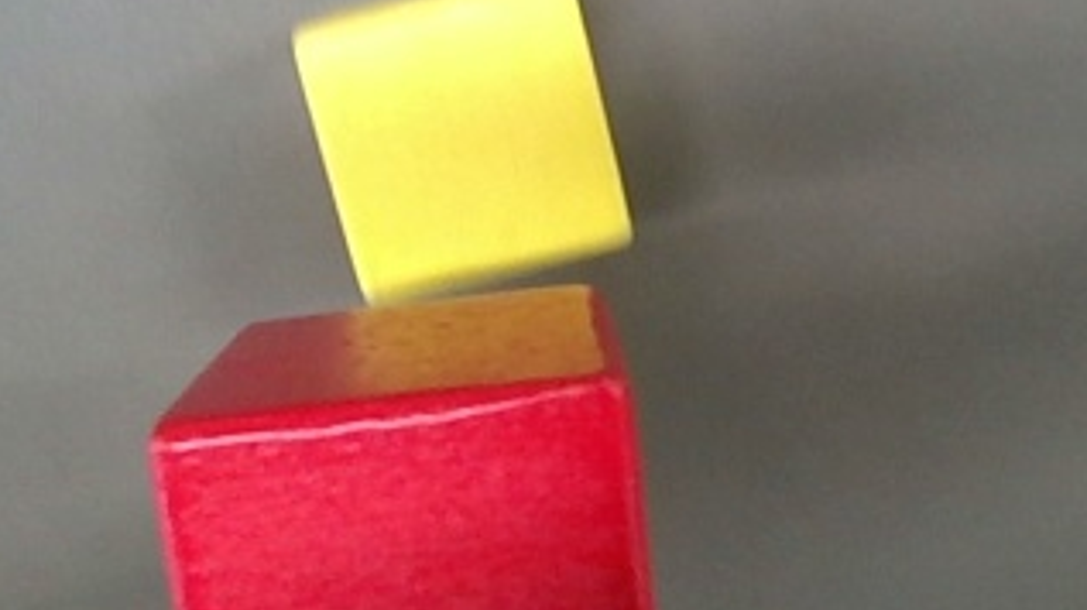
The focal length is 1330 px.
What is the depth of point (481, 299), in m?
0.183
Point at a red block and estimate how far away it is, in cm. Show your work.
Location: (399, 484)
Opposite edges: (175, 596), (645, 540)
Size in the image = √((645 − 175)² + (596 − 540)²) = 473 px
Real size ≈ 5.0 cm
Depth = focal length × real size ÷ size in the image = 1330 × 5.0 ÷ 473 = 14.1 cm
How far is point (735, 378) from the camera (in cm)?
29.3
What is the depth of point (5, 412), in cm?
28.2
